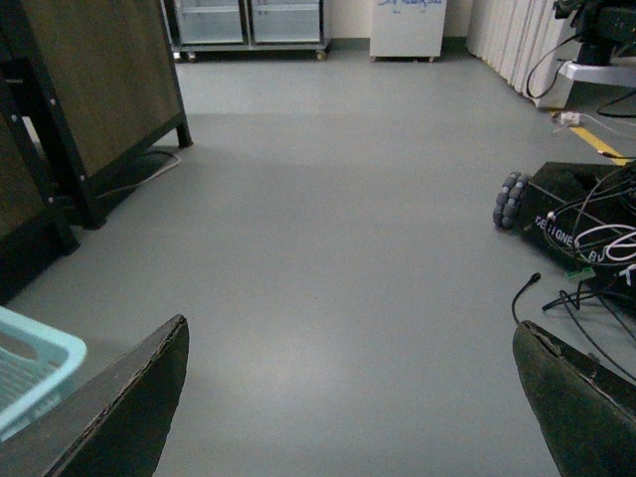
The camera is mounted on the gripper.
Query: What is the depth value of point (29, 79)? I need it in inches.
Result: approximately 37.8 in
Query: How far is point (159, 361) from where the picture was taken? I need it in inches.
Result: approximately 3.2 in
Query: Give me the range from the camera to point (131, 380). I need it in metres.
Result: approximately 0.074 m
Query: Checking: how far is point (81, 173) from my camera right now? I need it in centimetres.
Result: approximately 112.1 cm
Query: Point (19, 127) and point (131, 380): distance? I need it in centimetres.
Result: approximately 113.1 cm
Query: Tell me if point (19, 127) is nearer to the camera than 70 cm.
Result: no
